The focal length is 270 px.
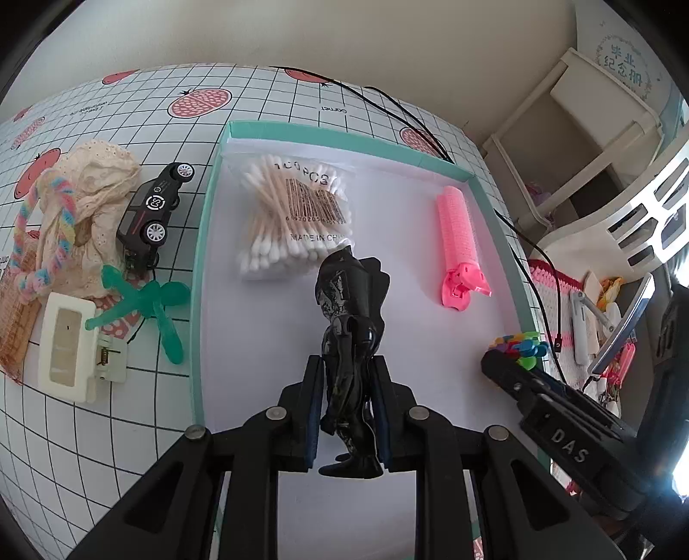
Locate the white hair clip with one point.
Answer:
[71,345]

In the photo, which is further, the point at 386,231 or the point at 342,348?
the point at 386,231

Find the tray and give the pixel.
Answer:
(203, 276)

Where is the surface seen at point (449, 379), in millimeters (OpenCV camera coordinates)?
(71, 55, 160)

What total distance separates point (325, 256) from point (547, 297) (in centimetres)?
29.5

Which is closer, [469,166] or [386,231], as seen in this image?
[386,231]

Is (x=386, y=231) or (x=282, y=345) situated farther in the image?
(x=386, y=231)

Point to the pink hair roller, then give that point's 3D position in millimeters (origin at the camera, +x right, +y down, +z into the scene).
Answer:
[457,241], at (85, -40, 180)

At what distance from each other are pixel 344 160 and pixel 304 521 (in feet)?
0.808

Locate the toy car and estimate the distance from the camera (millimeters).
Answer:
(153,211), 102 millimeters

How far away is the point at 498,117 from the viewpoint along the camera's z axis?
352mm

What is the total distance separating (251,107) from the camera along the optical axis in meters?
0.199

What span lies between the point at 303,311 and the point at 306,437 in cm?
8.1

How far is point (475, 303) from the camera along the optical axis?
192 millimetres

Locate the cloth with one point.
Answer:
(99,203)

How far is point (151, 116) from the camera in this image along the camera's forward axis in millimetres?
159

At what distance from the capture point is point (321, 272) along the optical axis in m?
0.123

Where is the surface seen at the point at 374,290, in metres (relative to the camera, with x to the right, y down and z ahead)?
(0.014, -0.003, 0.118)

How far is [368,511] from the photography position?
0.369 feet

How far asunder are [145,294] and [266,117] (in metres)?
0.193

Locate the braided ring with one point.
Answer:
(41,241)

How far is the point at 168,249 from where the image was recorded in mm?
131

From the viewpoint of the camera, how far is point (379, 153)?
19.5 centimetres
